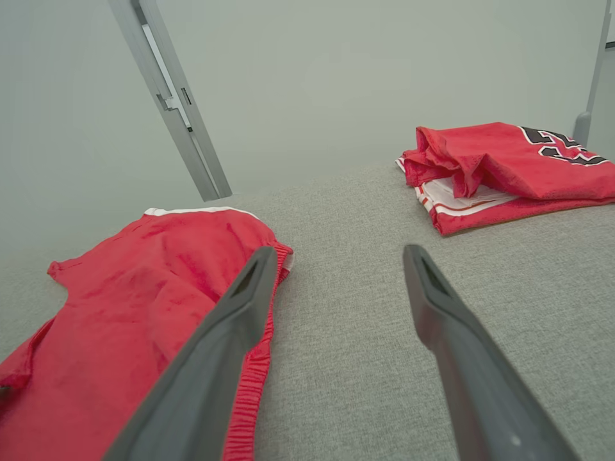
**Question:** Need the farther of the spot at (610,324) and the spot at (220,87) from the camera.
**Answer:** spot at (220,87)

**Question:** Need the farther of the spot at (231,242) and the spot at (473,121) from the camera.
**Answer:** spot at (473,121)

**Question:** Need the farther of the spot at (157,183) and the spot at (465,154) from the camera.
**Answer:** spot at (157,183)

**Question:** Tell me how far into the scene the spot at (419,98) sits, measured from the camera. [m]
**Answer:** 0.74

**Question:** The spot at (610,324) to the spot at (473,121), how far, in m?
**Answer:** 0.71

